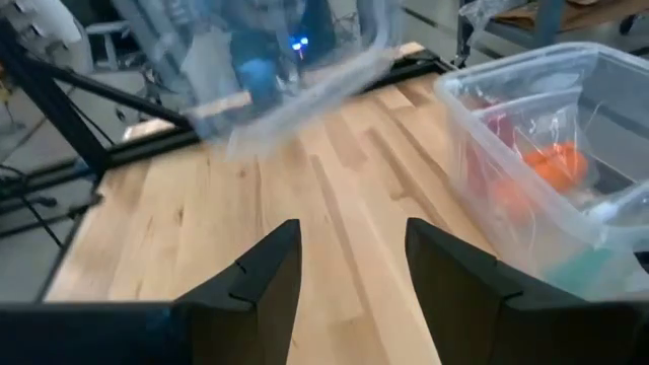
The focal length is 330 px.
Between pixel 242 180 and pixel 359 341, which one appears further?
pixel 242 180

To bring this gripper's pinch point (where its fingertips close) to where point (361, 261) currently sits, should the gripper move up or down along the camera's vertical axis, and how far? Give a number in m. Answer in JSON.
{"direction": "down", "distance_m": 0.074}

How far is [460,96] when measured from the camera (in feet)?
1.168

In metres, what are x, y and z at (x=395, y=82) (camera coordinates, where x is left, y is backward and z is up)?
(-0.154, -0.695, 0.210)

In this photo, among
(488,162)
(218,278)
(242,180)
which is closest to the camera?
(218,278)

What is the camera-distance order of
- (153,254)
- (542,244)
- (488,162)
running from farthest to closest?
(153,254), (488,162), (542,244)

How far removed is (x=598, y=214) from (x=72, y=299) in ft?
1.887

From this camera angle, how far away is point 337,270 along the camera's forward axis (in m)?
0.381

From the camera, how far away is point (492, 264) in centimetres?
7.2

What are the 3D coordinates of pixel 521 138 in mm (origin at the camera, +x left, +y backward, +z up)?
(-236, -388, 51)

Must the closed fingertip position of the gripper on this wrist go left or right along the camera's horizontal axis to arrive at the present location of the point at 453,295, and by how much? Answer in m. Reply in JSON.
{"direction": "right", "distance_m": 0.019}

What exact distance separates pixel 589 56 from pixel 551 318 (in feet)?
1.400

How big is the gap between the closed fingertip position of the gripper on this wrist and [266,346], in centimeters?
5.1

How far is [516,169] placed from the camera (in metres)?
0.264

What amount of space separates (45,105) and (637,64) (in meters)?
0.833

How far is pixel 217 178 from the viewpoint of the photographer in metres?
0.569

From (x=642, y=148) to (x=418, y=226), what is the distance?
0.395m

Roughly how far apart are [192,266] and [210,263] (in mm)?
25

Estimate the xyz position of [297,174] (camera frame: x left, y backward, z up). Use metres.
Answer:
(0.041, -0.531, 0.011)

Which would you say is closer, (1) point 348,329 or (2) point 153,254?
(1) point 348,329

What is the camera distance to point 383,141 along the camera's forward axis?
0.552 m

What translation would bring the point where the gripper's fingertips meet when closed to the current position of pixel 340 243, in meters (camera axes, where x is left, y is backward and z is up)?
(-0.011, -0.300, -0.059)

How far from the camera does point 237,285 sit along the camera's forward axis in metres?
0.063

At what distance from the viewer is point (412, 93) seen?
64.9 centimetres

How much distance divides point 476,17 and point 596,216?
5.640 ft

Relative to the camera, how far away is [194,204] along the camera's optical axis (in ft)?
1.735

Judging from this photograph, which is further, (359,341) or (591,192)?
(591,192)
